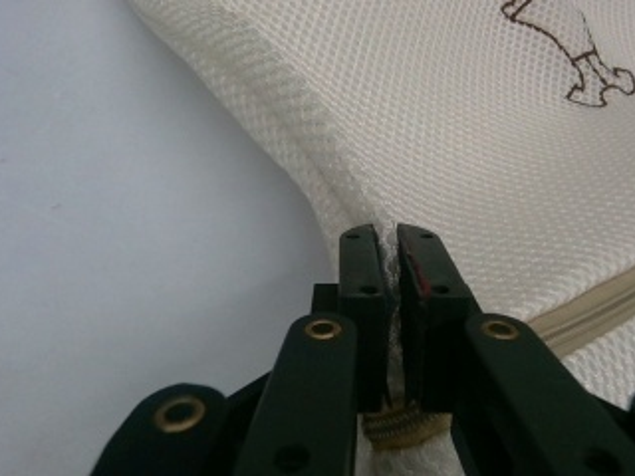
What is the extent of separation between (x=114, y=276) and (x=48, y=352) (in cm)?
2.8

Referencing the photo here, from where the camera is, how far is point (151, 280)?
146 mm

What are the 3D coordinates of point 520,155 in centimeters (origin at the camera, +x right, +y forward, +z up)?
(9.7, 19.8, 3.9)

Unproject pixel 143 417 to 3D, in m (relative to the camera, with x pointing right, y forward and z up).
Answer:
(-0.023, 0.058, -0.024)

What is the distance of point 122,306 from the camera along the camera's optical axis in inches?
5.57

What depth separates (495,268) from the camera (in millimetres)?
165

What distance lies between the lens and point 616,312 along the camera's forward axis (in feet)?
0.522

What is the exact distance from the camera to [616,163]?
0.651ft

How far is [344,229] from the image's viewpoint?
14.0cm

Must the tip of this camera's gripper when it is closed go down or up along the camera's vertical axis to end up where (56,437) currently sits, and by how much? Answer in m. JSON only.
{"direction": "down", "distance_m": 0.047}

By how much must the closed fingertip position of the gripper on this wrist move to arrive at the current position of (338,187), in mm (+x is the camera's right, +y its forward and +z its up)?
(-9, 30, 24)

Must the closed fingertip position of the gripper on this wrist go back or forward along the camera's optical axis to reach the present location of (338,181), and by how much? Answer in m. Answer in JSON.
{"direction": "forward", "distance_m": 0.029}

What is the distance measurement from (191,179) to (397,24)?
0.129 metres

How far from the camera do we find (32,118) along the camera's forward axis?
18.1cm

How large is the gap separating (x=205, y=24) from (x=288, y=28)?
0.035 metres

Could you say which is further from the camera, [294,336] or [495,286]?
[495,286]

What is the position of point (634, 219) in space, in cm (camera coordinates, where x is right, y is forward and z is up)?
(13.8, 17.9, 0.8)

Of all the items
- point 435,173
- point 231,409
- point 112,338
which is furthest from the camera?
point 435,173

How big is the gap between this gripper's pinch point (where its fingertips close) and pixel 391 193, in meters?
0.069

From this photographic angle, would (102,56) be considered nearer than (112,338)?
No

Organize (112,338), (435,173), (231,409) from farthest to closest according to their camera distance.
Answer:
1. (435,173)
2. (112,338)
3. (231,409)

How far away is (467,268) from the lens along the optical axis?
16.4 centimetres

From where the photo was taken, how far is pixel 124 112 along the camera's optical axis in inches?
7.30

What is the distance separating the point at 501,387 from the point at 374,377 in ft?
0.085

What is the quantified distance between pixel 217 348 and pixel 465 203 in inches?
4.59

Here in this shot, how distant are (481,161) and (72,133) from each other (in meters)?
0.174

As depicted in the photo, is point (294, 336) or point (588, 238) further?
point (588, 238)
